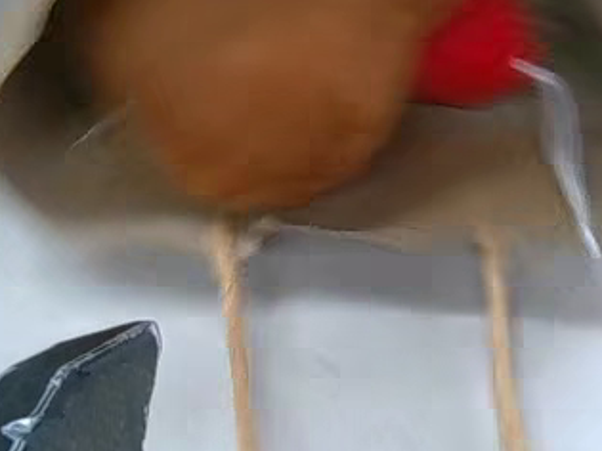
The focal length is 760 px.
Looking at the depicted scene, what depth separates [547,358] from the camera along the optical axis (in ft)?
0.597

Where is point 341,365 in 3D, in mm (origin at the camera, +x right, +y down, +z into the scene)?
(10, 33, 176)

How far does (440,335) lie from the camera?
18.4 cm

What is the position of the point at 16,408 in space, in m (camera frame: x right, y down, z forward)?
(-0.027, 0.017, 0.072)

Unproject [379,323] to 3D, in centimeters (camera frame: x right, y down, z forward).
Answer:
(2.0, 2.4, 18.4)

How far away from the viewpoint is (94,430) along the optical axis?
82 millimetres

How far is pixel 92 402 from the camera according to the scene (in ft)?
0.267

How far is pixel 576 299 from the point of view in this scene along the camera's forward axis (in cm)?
19.2

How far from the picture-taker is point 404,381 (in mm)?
175

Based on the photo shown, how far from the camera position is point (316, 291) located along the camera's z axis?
0.187 m

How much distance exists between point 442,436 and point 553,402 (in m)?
0.030

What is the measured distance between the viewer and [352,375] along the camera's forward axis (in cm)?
17.5

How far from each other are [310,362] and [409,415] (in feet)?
0.086

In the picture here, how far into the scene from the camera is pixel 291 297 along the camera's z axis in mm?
185
